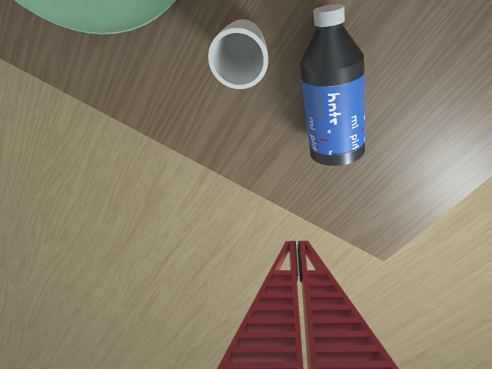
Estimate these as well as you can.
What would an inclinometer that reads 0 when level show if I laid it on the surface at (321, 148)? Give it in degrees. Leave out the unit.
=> 39
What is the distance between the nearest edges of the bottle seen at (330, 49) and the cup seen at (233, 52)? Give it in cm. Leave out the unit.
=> 3.7
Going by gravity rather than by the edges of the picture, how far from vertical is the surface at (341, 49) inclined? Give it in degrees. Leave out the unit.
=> 52
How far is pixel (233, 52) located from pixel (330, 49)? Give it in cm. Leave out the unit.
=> 11.6
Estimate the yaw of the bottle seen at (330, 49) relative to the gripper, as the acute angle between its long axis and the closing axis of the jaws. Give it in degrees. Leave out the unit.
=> 81
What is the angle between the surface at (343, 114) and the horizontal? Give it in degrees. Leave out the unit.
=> 10
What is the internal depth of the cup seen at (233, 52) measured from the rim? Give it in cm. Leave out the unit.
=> 6.4
